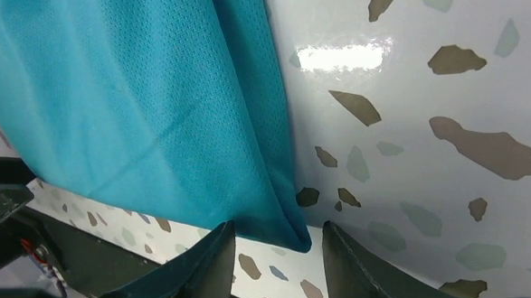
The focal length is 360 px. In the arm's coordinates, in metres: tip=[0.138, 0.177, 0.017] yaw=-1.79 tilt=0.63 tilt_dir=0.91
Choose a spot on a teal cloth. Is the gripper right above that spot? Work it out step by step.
Teal cloth: at (135, 86)
Spot straight below the gripper: (278, 228)
Offset right in the picture ≈ -0.054 m
Offset up in the picture ≈ 0.055 m
Picture right, in the arm's axes = (cos(yaw), sin(yaw)) = (cos(-1.79), sin(-1.79)) = (-0.217, -0.976)
Picture up, in the arm's axes = (-sin(yaw), cos(yaw)) = (0.976, -0.217)
Move = offset right · picture right + offset up · picture up = -0.054 · (-0.217, -0.976) + 0.055 · (0.976, -0.217) = (0.065, 0.041) m
Target = tip + move = (0.138, 0.177) + (0.065, 0.041) = (0.203, 0.218) m
Length of the move = √(0.065² + 0.041²) = 0.077 m
Lined up (within 0.02 m)? 0.077 ≥ 0.02, so no
